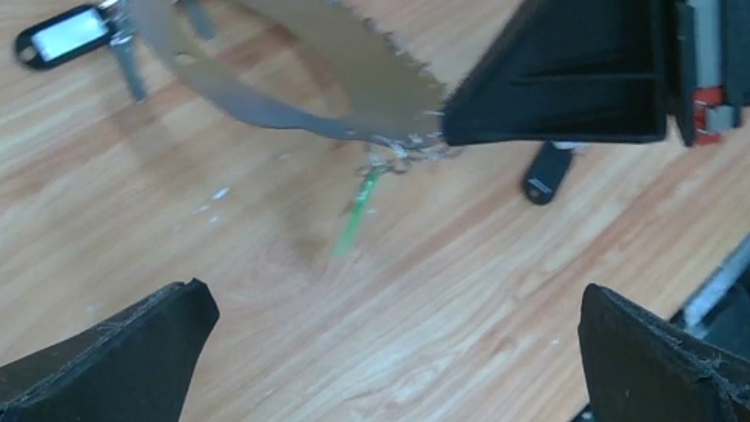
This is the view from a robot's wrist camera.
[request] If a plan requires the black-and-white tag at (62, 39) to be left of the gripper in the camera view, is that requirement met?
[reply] Yes.
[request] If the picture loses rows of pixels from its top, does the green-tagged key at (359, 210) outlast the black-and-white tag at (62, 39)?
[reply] Yes.
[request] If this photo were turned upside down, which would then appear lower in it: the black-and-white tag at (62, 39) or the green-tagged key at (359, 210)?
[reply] The black-and-white tag.
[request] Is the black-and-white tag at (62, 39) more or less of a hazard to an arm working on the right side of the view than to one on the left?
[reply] Less.
